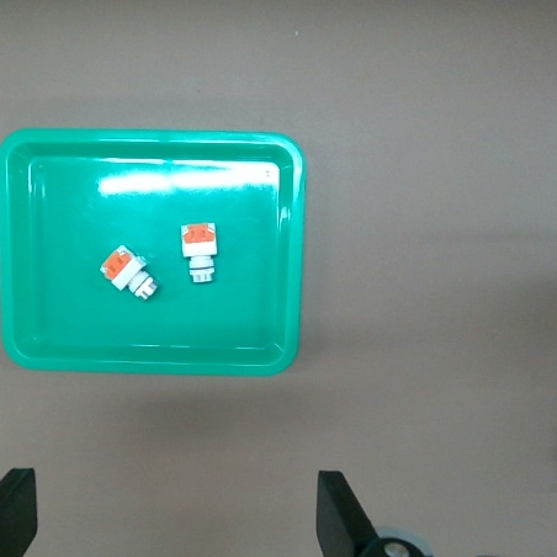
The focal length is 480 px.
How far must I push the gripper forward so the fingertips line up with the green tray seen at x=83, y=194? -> About 392 mm along the axis.
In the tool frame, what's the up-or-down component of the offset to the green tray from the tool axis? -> You need 150 mm up.
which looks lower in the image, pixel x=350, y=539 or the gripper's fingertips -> Pixel x=350, y=539 is lower in the image.
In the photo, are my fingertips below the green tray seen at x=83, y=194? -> Yes.
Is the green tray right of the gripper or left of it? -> The answer is left.
